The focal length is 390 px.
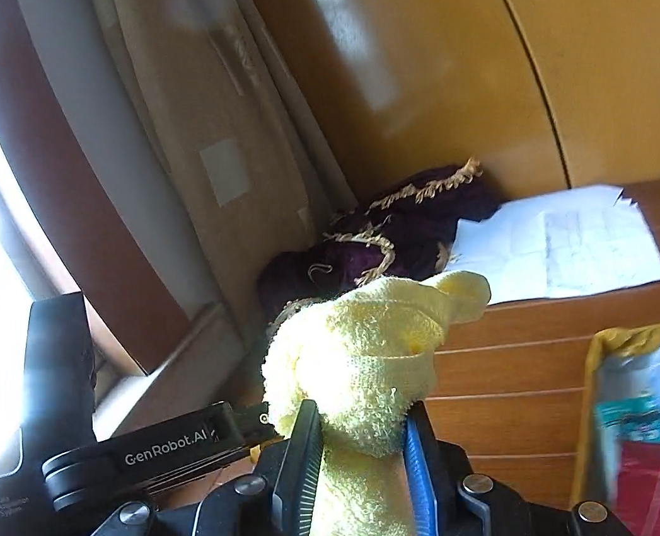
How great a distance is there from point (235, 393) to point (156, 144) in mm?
362

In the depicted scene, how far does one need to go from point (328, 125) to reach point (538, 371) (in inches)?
22.65

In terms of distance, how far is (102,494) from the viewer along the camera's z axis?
0.346 feet

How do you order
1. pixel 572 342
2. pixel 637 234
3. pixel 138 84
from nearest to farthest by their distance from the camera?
pixel 572 342
pixel 637 234
pixel 138 84

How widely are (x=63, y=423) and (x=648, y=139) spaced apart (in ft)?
2.463

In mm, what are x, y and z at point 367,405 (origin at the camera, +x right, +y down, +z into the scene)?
(11, 41, 109)

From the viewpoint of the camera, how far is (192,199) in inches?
19.80

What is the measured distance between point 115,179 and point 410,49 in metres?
0.491

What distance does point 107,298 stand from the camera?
426 mm

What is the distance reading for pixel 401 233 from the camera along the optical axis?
0.545m

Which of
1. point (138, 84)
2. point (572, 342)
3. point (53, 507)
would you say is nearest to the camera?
point (53, 507)

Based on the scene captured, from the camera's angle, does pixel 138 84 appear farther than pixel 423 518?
Yes

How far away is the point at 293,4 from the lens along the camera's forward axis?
23.30 inches

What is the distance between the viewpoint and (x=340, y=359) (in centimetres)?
11.8

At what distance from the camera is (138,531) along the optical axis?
0.060 metres

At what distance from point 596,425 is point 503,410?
10.8 centimetres

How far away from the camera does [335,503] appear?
0.108m

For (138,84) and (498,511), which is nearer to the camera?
(498,511)

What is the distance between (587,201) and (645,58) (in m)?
0.270

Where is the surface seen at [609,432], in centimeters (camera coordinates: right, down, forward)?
(16.0, 9.0, 16.5)

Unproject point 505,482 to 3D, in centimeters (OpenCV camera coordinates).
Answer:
(12.5, 15.2, 22.7)

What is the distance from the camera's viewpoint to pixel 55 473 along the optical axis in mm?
103

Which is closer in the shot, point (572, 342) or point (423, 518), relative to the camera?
point (423, 518)
